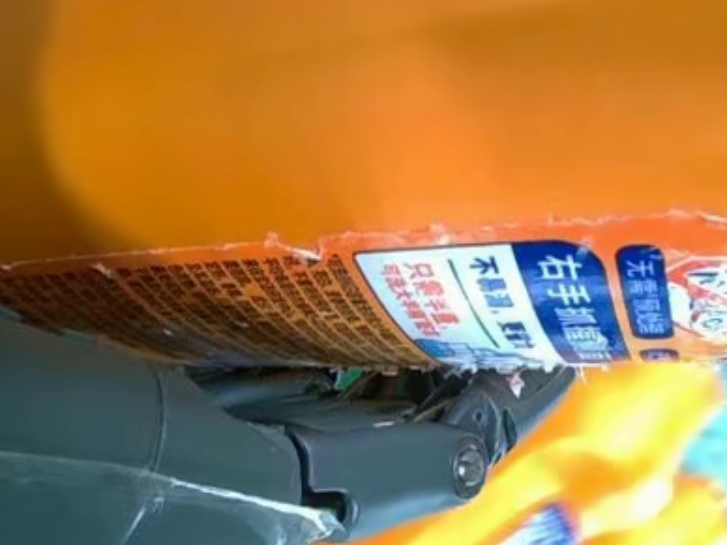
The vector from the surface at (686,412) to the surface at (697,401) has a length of eight millimetres.
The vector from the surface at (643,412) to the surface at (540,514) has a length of fifty-eight millimetres.
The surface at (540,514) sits three hundred sixteen millimetres from the camera.
